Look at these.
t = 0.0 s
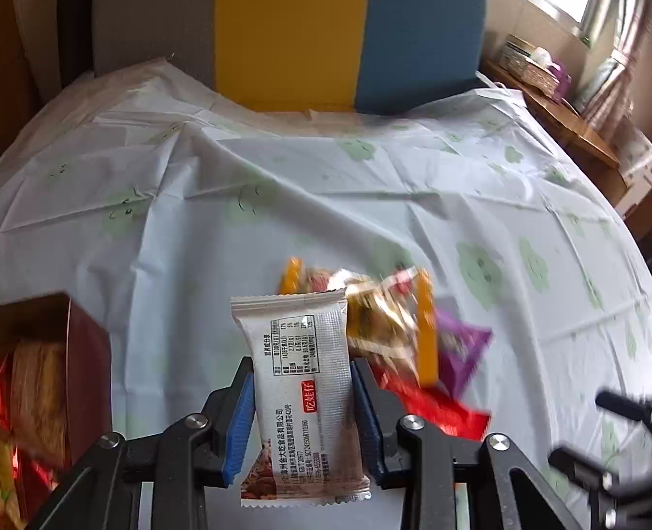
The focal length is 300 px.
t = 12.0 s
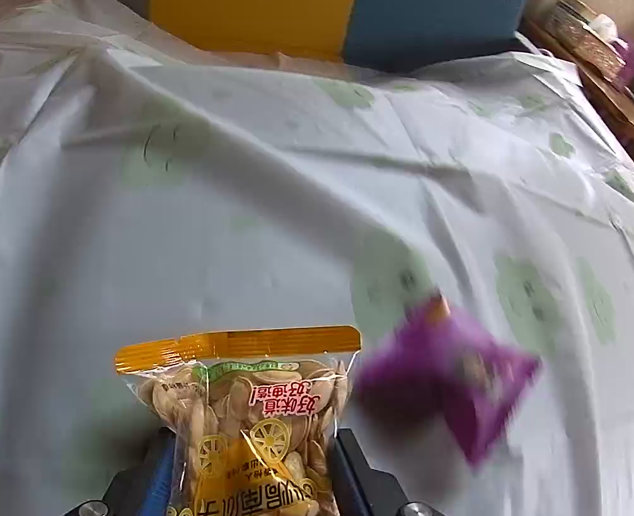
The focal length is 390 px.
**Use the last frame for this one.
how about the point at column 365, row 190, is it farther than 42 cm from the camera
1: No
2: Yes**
1

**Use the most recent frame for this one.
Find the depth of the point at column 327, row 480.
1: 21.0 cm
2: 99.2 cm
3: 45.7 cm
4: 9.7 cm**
4

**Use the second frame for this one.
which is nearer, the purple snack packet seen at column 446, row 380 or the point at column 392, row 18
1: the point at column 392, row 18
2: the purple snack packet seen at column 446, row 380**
2

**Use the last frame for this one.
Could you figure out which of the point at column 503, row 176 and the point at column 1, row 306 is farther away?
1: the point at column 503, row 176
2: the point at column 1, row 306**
1

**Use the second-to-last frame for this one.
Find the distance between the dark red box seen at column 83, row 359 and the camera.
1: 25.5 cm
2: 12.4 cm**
2

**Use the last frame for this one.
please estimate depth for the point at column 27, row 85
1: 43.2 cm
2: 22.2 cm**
2

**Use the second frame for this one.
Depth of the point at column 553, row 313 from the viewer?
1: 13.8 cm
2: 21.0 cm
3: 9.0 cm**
2

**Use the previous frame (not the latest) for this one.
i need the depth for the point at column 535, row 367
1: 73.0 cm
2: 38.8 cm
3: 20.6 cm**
3

